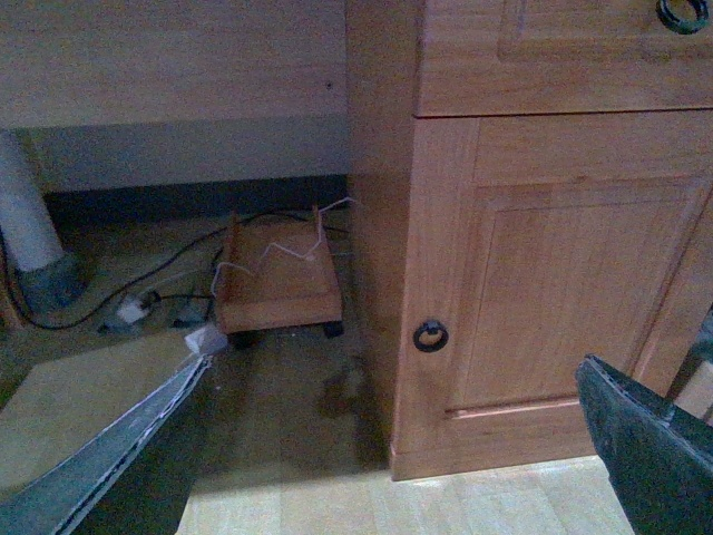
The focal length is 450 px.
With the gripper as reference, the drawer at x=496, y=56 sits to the right.
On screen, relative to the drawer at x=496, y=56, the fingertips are lower.
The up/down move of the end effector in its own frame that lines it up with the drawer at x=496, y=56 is 4.3 cm up.
